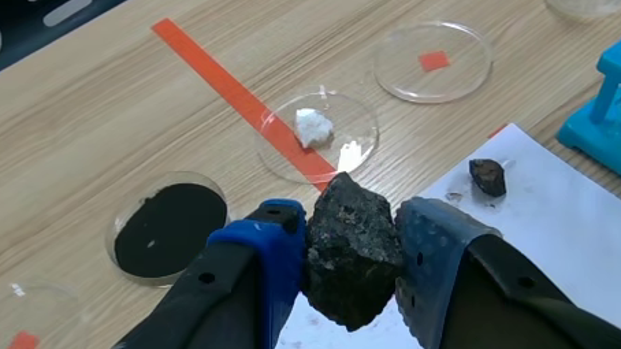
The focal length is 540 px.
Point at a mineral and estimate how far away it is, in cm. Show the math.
Pixel: (350, 234)
Endpoints: (315, 308), (385, 200)
Apparent span = sqrt((385 - 315)^2 + (308 - 200)^2) = 129 px
Real span: about 3.7 cm
Distance = focal length * real span / apparent span = 540 * 3.7 / 129 = 15.5 cm
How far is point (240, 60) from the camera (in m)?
0.471
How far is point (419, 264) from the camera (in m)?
0.135
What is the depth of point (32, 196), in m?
0.421
